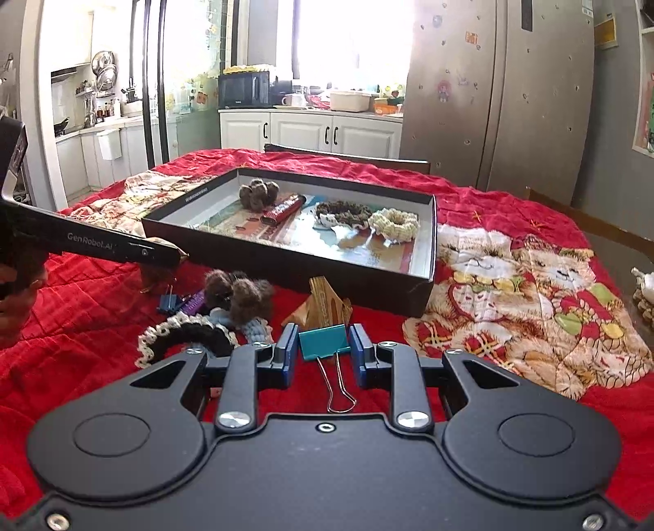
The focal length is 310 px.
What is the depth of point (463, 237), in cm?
38.2
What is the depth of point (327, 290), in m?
0.210
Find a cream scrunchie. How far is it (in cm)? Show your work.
Location: (398, 225)
Edges: (369, 218), (417, 231)
Size in the image = sqrt((417 - 369)**2 + (231 - 218)**2) = 50 px
Real size ~ 6.0 cm
Depth = focal length * real size / size in the image = 310 * 6.0 / 50 = 37.2 cm
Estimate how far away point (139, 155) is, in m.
2.254
